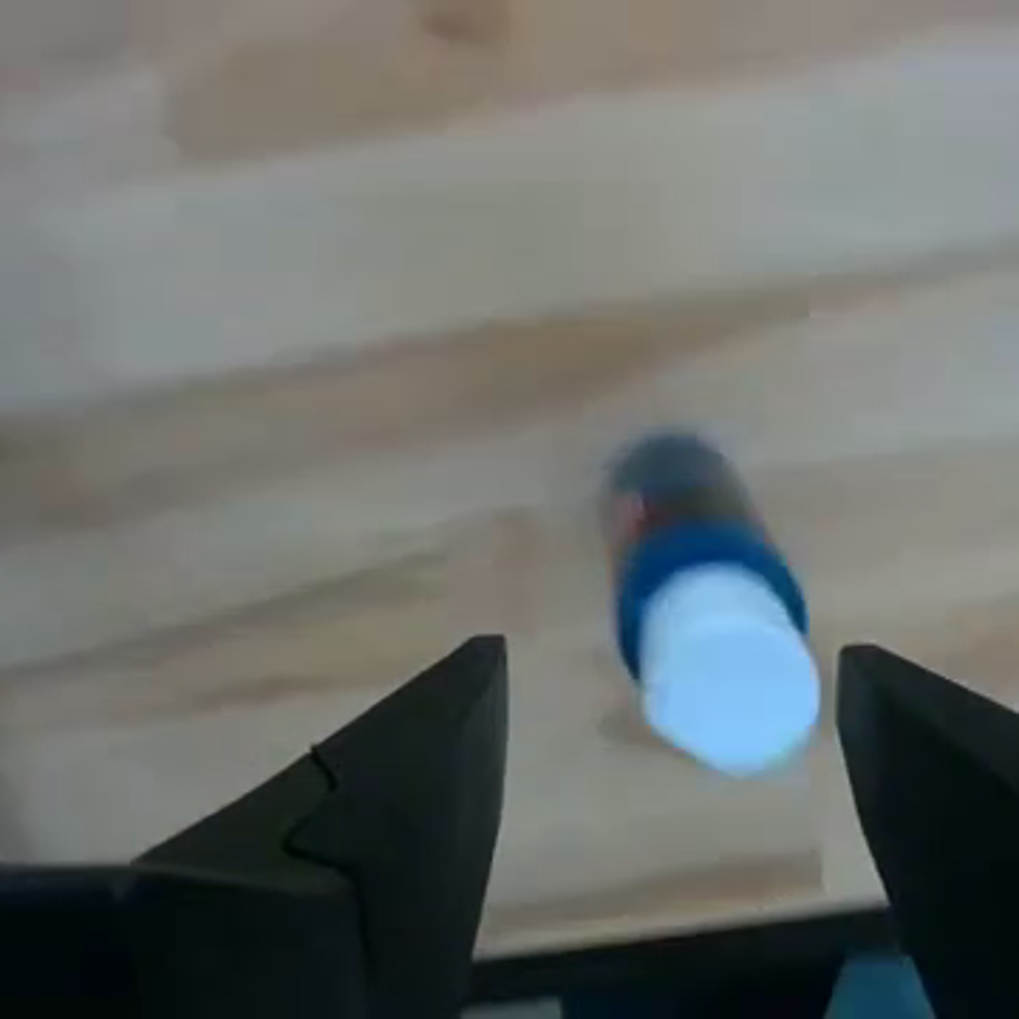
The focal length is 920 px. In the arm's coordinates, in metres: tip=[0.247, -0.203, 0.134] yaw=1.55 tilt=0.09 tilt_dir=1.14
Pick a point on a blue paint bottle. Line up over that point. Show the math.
Blue paint bottle: pixel (711, 618)
Going straight down, the gripper lands at: (593, 404)
Gap right in the picture ~ 0.011 m
Gap up in the picture ~ -0.009 m
Picture right, in the arm's axes = (cos(yaw), sin(yaw)) = (cos(1.55), sin(1.55)) = (0.021, 1.000)
Picture up, in the arm's axes = (-sin(yaw), cos(yaw)) = (-1.000, 0.021)
Move = gap right * picture right + gap up * picture up = 0.011 * (0.021, 1.000) + (-0.009) * (-1.000, 0.021) = (0.009, 0.011) m
Target = tip + move = (0.247, -0.203) + (0.009, 0.011) = (0.256, -0.192) m
Length of the move = sqrt(0.009**2 + 0.011**2) = 0.014 m
Lined up to begin with (within 0.02 m)? 0.014 < 0.02, so yes
